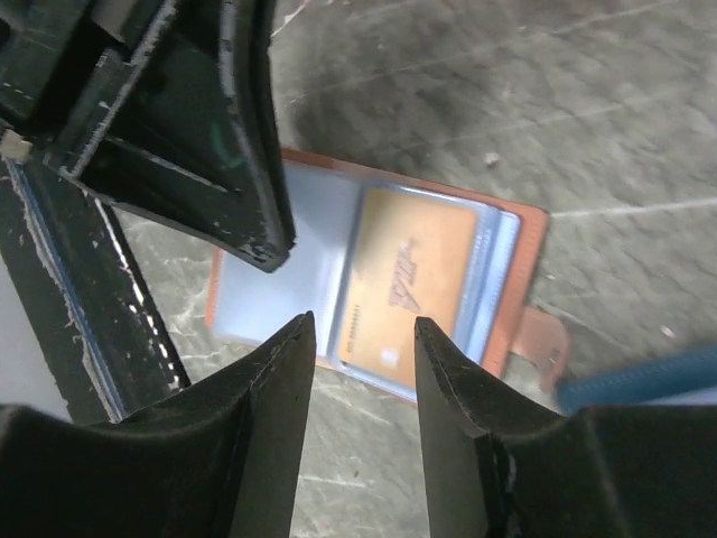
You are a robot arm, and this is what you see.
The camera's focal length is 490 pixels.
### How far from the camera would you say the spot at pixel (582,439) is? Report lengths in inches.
about 1.3 inches

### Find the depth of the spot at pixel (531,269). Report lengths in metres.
about 0.202 metres

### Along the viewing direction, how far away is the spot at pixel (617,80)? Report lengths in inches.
about 7.1 inches

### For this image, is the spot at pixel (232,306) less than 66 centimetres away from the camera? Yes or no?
yes

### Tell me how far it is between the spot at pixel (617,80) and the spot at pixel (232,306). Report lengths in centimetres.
about 22.1 centimetres

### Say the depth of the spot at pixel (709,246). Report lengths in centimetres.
about 17.3 centimetres

